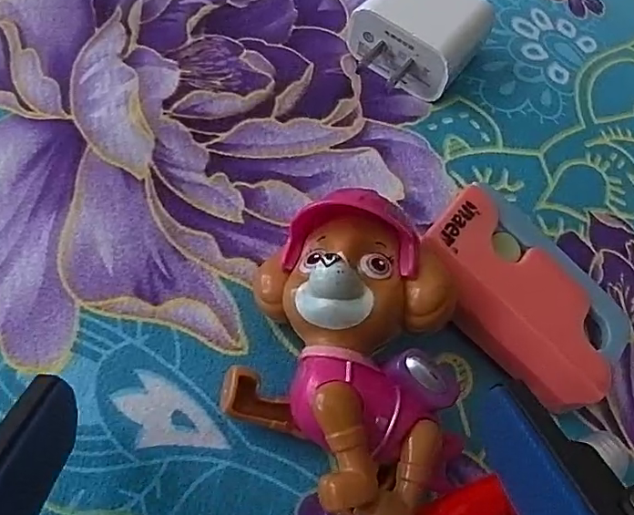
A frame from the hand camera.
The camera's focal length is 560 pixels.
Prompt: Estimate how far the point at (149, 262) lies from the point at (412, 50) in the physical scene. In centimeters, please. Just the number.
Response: 11.3

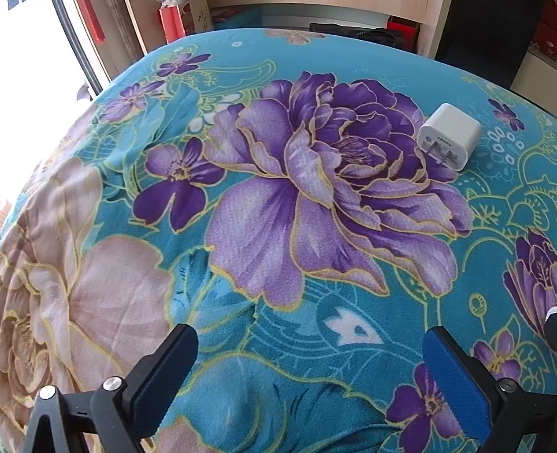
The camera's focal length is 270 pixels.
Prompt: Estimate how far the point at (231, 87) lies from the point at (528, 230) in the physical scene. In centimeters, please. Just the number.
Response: 27.7

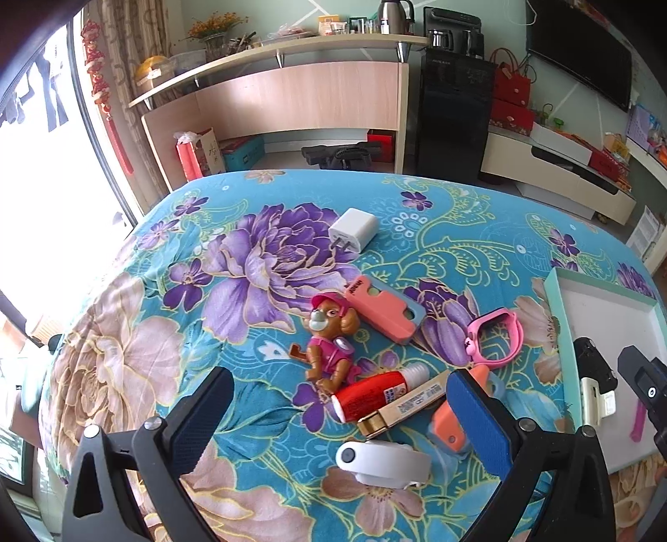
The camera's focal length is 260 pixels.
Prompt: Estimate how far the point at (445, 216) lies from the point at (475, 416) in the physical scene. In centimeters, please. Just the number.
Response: 28.1

